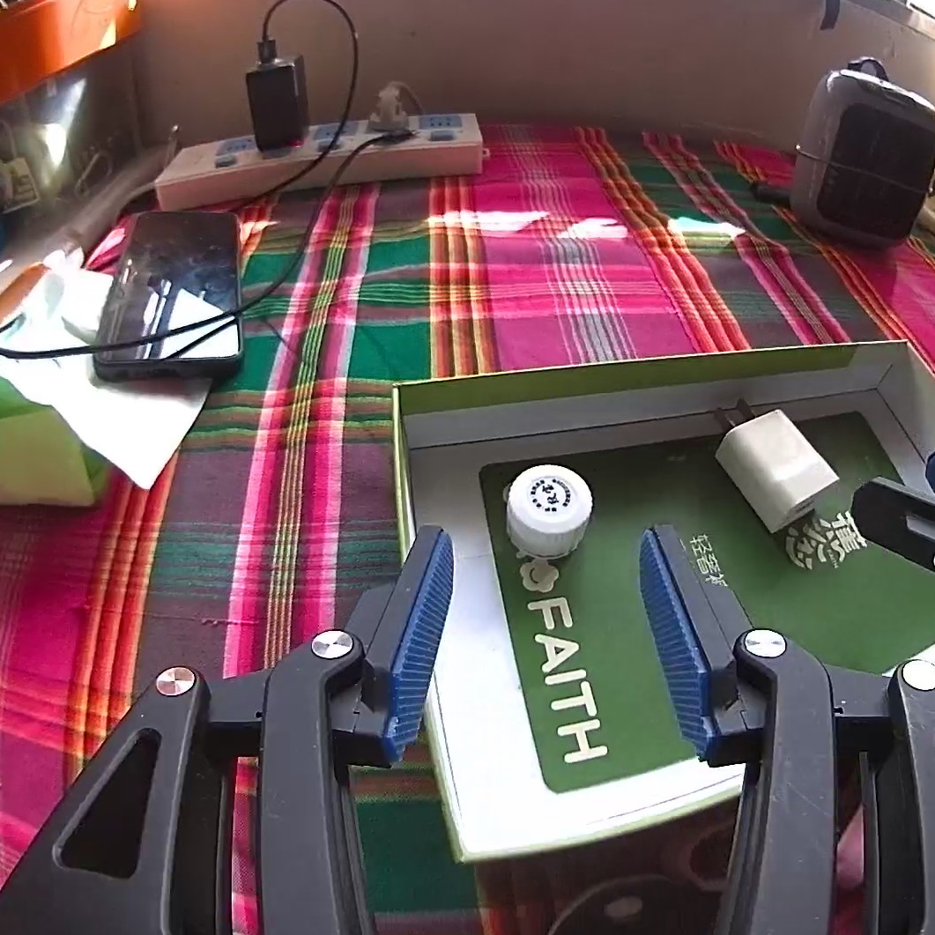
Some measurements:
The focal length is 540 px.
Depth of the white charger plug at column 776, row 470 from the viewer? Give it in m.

0.183

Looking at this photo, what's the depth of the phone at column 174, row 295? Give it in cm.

22.3

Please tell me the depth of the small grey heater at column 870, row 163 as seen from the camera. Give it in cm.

31.6

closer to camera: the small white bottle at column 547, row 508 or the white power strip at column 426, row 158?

small white bottle

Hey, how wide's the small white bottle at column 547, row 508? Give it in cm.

3.0

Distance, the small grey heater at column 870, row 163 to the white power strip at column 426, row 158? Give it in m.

0.322

